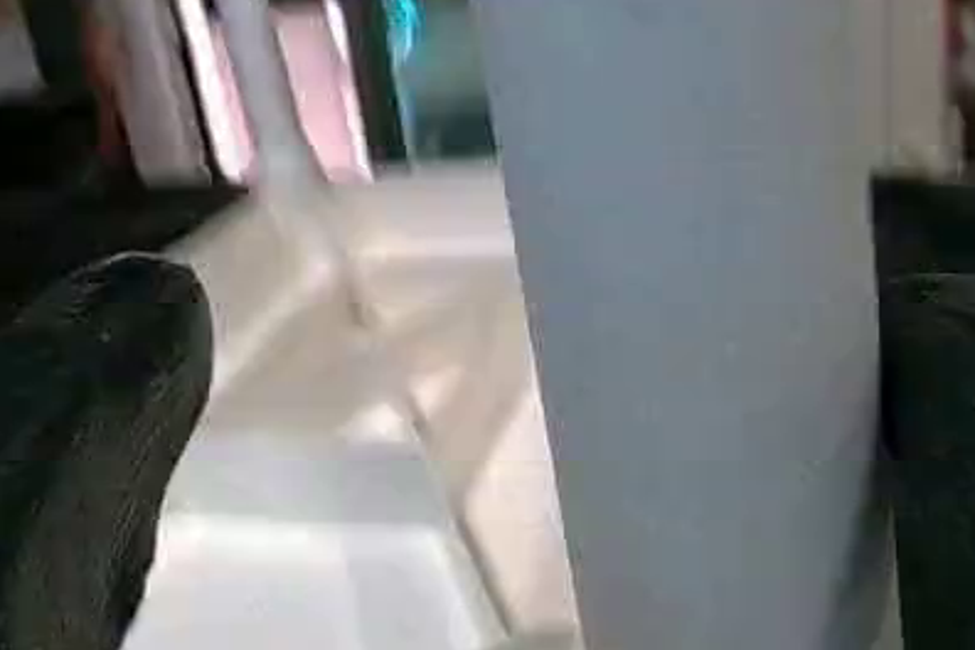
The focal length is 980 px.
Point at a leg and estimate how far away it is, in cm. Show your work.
Position in the image: (663, 178)
Edges: (516, 234), (869, 206)
Size in pixels = sqrt((869 - 516)^2 + (234 - 206)^2) = 354 px
Actual size ≈ 3.4 cm
Distance from the camera = focal length * actual size / size in pixels = 980 * 3.4 / 354 = 9.4 cm
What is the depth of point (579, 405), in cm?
9.7
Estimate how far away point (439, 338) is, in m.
0.40
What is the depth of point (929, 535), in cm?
9.1
